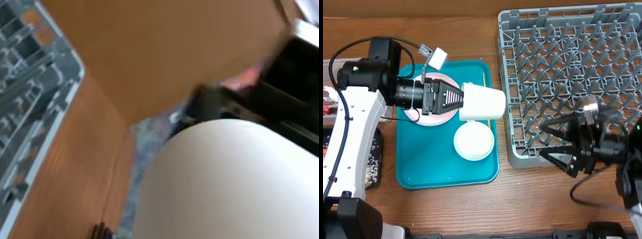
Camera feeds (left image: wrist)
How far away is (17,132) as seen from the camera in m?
0.551

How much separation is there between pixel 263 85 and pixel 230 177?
0.214 meters

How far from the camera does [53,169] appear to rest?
62.6 centimetres

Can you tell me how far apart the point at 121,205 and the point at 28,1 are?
16.06 inches

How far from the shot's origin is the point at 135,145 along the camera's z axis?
0.976m

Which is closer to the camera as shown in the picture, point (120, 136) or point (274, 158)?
point (274, 158)

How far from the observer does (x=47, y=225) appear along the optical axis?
0.551 m

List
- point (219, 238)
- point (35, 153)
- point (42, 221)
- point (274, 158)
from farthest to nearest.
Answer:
point (42, 221), point (35, 153), point (274, 158), point (219, 238)

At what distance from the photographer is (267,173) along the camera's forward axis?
84 millimetres

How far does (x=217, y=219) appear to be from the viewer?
72 mm

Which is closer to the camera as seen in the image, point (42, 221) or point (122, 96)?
point (42, 221)

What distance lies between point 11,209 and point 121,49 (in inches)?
23.77

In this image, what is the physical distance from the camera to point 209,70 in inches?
36.57

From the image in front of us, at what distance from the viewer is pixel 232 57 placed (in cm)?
91.2

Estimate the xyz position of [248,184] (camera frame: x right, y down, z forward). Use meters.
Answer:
(0.018, 0.013, 0.081)

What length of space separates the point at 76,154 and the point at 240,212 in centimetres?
66.1

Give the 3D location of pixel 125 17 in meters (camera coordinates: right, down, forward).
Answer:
(-0.077, -0.221, 0.887)

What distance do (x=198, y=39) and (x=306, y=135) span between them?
2.117ft

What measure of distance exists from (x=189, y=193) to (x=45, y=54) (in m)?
0.615

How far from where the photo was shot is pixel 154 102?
96.3cm

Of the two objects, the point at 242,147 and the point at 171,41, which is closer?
the point at 242,147

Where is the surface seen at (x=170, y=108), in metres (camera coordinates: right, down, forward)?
(0.024, -0.024, 0.969)

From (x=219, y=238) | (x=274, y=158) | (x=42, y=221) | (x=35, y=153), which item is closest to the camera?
(x=219, y=238)
